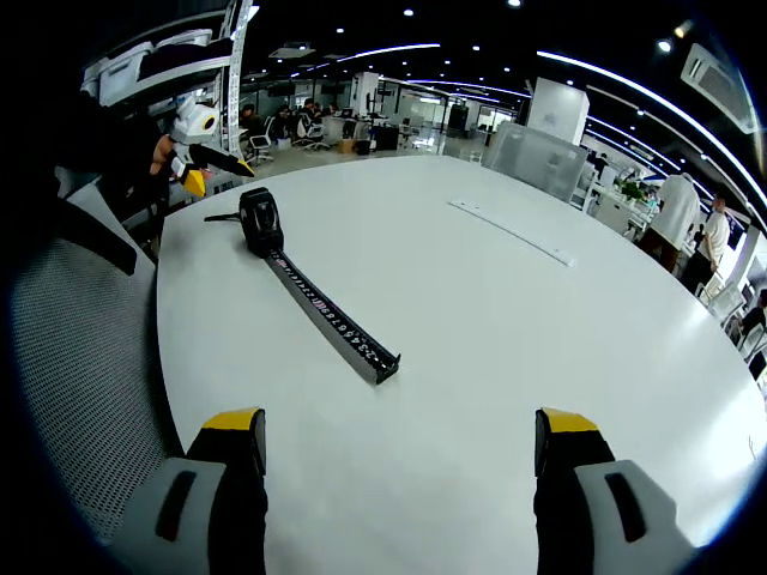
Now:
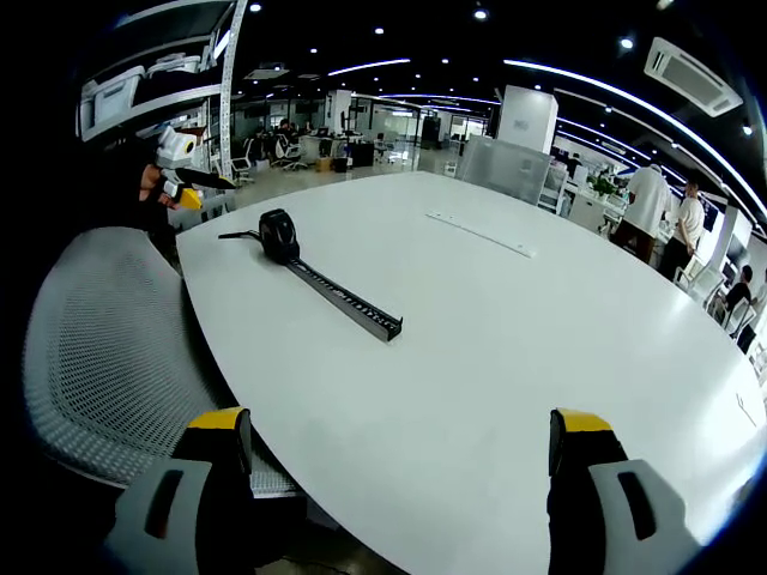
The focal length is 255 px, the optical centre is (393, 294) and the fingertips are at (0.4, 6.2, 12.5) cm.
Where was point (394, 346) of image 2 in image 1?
[385, 392]
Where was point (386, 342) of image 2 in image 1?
[375, 386]
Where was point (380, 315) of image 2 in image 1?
[370, 345]
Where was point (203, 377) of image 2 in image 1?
[152, 412]
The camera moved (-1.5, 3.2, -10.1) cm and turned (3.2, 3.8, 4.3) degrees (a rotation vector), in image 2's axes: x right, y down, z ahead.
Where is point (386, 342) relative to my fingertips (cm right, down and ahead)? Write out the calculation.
Match in image 1: (375, 386)
Lens distortion: small
With the camera's turn undone = (375, 386) rotated by (-3.2, -3.8, -4.3) degrees = (365, 405)
Shift in y = 405 - 342 = 63 px
Pixels from centre = 405 - 294 = 111 px
Depth = (focal length · move down - pixels from centre · move ahead) / shift = (255 · 3.2 - 111 · (-10.1)) / 63 = (816 - (-1121.1)) / 63 = 1937.1 / 63 = 30.7 cm
Right of the camera = (x - centre x) · depth / focal length = (386 - 393) · 30.7 / 255 = -0.8 cm
Down from the camera = (y - centre y) · depth / focal length = (342 - 294) · 30.7 / 255 = 5.8 cm
Offset = (right, down, depth) - fingertips = (-0.8, 5.8, 30.7) - (0.4, 6.2, 12.5) = (-1.2, -0.4, 18.2) cm
Between the fingers? no
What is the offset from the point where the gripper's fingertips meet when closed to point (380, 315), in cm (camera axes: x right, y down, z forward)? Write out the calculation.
Match in image 1: (370, 345)
Lens distortion: small
With the camera's turn undone = (370, 345) rotated by (-3.2, -3.8, -4.3) degrees = (357, 363)
Shift in y = 363 - 315 = 48 px
Pixels from centre = 363 - 294 = 69 px
Depth = (focal length · move down - pixels from centre · move ahead) / shift = (255 · 3.2 - 69 · (-10.1)) / 48 = (816 - (-696.9)) / 48 = 1512.9 / 48 = 31.5 cm
Right of the camera = (x - centre x) · depth / focal length = (380 - 393) · 31.5 / 255 = -1.6 cm
Down from the camera = (y - centre y) · depth / focal length = (315 - 294) · 31.5 / 255 = 2.6 cm
Offset = (right, down, depth) - fingertips = (-1.6, 2.6, 31.5) - (0.4, 6.2, 12.5) = (-2.0, -3.6, 19.0) cm
Between the fingers? no
